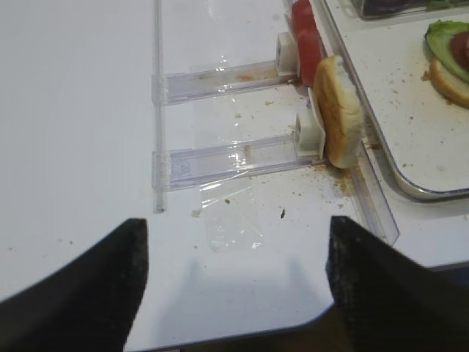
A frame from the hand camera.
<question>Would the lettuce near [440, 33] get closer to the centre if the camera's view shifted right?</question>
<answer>Yes</answer>
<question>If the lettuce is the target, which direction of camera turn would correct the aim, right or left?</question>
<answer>Right</answer>
